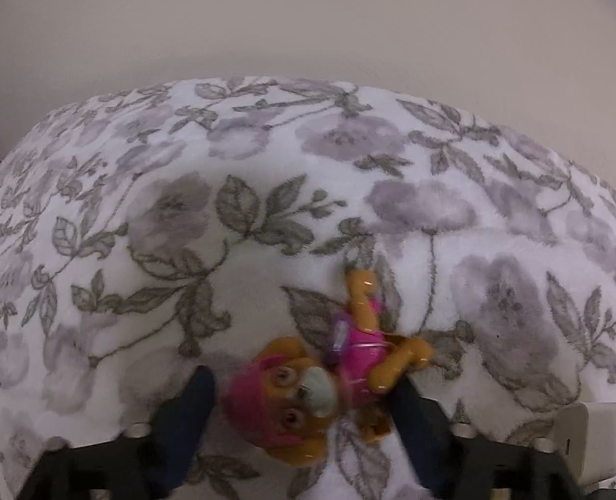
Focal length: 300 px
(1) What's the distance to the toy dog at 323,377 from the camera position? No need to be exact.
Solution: 92 mm
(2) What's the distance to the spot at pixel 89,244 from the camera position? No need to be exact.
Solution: 169 mm
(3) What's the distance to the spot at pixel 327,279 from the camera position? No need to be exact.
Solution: 144 mm
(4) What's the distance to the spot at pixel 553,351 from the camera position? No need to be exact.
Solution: 114 mm
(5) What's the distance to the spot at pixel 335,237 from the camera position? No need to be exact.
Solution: 157 mm
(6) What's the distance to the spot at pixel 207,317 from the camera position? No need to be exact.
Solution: 136 mm
